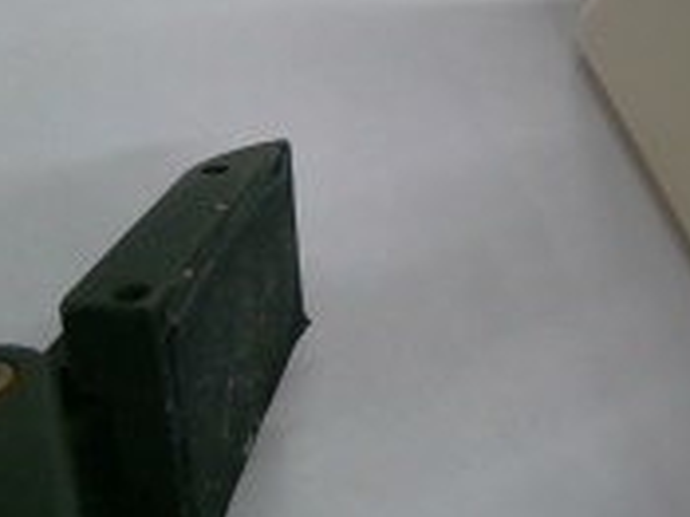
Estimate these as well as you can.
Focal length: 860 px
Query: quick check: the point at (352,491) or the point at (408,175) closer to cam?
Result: the point at (352,491)
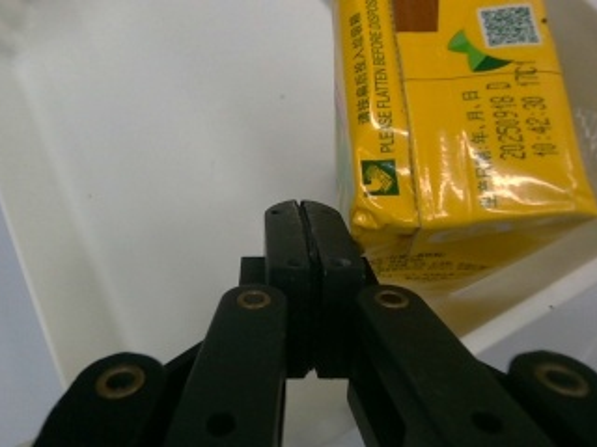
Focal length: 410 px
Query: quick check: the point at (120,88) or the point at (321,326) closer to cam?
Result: the point at (321,326)
